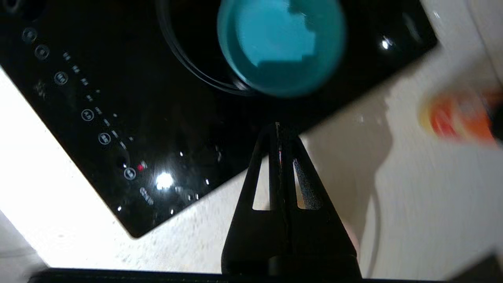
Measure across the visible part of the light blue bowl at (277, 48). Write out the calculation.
True size ≈ 12.4 cm
Opposite edges: (220, 48), (344, 48)
Size in pixels = 344 - 220 = 124 px
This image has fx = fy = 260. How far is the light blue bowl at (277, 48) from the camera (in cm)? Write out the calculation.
Depth = focal length · true size / size in pixels = 260 · 12.4 / 124 = 26.0 cm
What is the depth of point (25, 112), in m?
0.268
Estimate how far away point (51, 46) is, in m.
0.260
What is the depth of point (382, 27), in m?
0.296
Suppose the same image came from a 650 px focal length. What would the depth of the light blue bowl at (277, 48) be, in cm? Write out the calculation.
Depth = focal length · true size / size in pixels = 650 · 12.4 / 124 = 65.0 cm
